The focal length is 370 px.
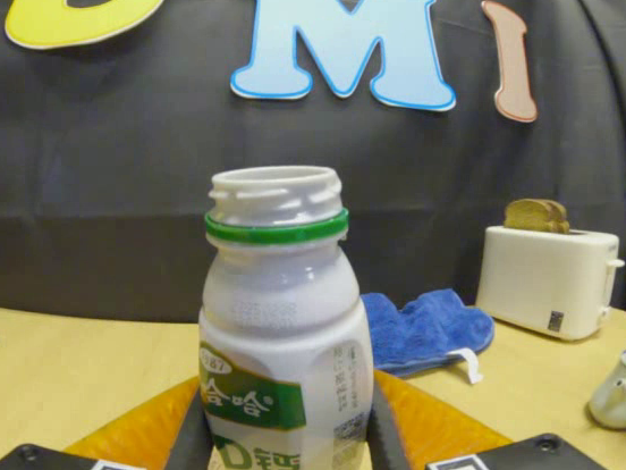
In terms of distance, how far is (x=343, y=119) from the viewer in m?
0.537

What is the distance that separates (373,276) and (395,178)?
0.598ft

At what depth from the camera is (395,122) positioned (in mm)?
559

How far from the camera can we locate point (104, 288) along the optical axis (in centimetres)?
48.9

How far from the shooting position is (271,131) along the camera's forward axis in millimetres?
512

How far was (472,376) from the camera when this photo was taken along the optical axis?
0.347 m

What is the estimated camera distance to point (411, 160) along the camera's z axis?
57.4cm

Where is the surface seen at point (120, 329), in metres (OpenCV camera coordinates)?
(-0.288, 0.169, 0.480)

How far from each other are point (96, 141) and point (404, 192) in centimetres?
49.0

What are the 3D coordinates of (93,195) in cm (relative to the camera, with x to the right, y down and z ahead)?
(-32.0, -6.2, 45.8)

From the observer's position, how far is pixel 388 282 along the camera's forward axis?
591 mm

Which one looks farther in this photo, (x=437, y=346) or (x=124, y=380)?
(x=437, y=346)

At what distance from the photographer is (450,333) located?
1.424 ft

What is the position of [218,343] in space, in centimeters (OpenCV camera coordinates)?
(-2.5, 3.4, 9.2)

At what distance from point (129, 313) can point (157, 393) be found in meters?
0.227

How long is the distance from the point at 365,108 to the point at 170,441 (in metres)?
0.561

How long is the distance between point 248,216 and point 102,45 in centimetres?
56.5

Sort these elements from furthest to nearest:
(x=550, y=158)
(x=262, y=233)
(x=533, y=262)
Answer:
(x=550, y=158)
(x=533, y=262)
(x=262, y=233)

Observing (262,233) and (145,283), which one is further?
(145,283)

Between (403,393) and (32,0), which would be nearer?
(403,393)

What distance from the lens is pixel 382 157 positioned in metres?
0.560

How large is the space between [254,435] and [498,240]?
577 millimetres

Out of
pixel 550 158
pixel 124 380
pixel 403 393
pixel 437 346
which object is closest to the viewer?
pixel 403 393
